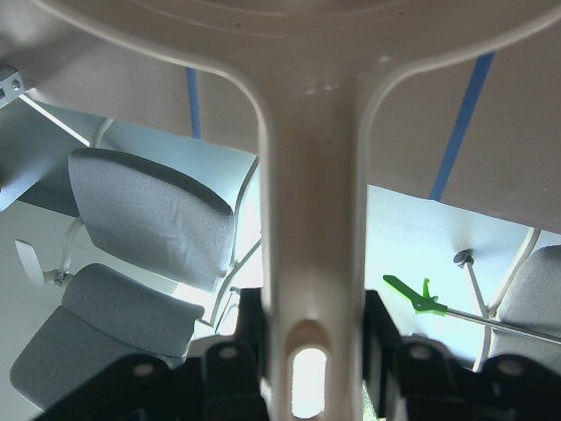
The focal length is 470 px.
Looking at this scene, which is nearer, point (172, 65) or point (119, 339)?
point (172, 65)

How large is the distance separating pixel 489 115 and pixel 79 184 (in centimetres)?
88.0

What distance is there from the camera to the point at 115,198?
993 millimetres

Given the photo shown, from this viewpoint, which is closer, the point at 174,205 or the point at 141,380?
the point at 141,380

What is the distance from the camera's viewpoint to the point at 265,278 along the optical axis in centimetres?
13.8

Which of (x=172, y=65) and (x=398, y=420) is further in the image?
(x=172, y=65)

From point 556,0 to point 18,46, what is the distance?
1.647ft

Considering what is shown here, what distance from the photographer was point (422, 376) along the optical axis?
0.099m

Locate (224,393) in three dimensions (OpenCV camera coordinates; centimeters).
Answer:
(-1.1, 3.7, 9.3)

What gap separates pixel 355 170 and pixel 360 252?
2.4 cm

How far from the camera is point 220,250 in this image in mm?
984

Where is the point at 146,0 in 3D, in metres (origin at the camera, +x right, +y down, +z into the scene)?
(-0.041, -0.064, 0.141)

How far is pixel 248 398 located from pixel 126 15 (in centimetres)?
10.6

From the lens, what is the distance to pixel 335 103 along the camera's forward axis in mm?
127

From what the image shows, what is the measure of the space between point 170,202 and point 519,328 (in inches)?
28.48

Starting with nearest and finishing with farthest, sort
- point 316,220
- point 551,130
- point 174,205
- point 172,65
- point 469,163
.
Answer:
point 316,220
point 551,130
point 469,163
point 172,65
point 174,205

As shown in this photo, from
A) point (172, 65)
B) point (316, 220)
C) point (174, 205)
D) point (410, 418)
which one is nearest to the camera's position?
point (410, 418)

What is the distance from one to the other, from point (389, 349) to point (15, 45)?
51.1cm

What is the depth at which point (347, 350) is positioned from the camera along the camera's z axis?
13.6 centimetres

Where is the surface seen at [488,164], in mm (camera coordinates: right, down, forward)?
(164, -37, 372)

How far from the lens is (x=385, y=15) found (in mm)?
146

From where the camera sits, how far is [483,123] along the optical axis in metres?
0.356

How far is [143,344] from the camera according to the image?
3.599 ft
